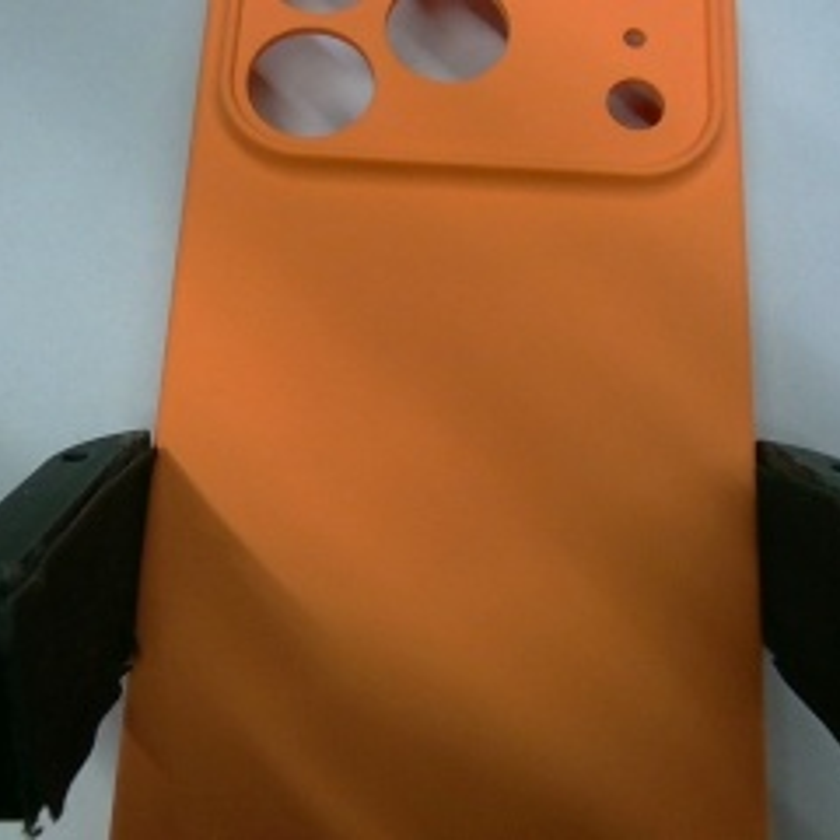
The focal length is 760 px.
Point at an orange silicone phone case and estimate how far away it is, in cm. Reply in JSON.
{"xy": [449, 652], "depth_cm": 8.0}
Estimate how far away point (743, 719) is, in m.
0.078
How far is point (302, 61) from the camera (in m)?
0.104
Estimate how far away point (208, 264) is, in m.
0.090
